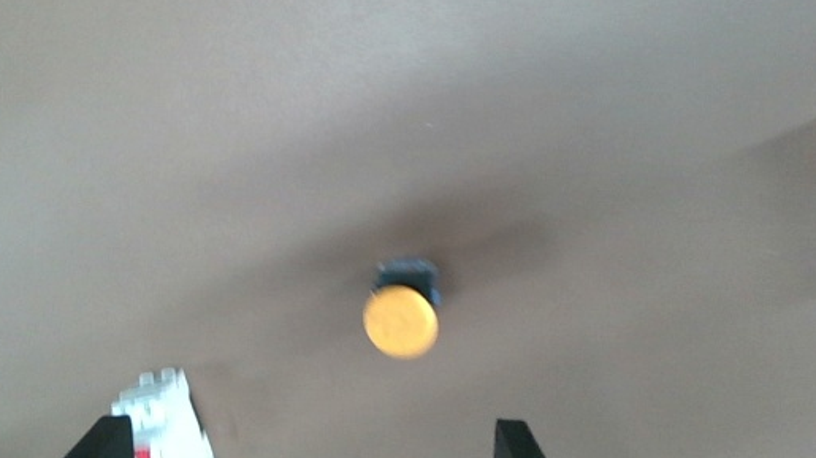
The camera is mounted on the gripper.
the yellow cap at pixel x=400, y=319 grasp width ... 0.039 m
